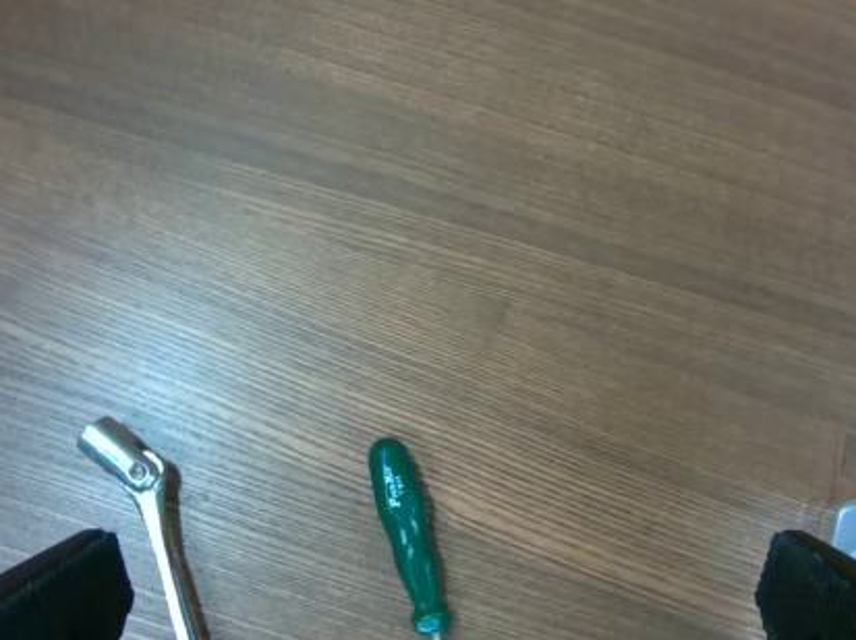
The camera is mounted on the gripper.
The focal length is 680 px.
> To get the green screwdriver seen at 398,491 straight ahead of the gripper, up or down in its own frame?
down
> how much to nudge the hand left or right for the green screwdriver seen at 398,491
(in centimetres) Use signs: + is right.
-1.9
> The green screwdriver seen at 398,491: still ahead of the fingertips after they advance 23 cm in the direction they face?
No.
